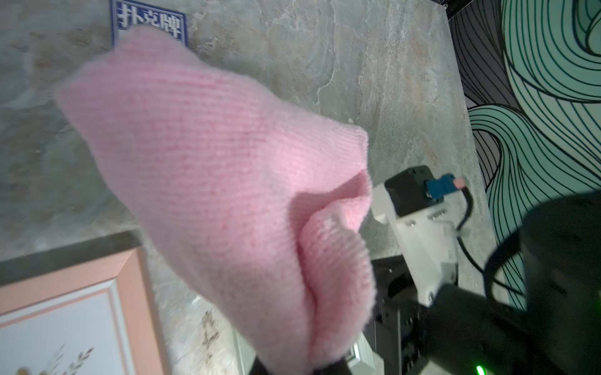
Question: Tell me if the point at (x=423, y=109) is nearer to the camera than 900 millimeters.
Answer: yep

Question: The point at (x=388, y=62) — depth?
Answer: 358 millimeters

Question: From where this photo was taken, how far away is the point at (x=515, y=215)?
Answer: 440 millimeters

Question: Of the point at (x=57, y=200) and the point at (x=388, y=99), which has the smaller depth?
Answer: the point at (x=57, y=200)

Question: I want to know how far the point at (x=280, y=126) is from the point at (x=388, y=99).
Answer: 336 millimeters

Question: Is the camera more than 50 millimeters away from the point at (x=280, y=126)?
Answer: yep

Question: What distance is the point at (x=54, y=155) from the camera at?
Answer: 170 millimeters

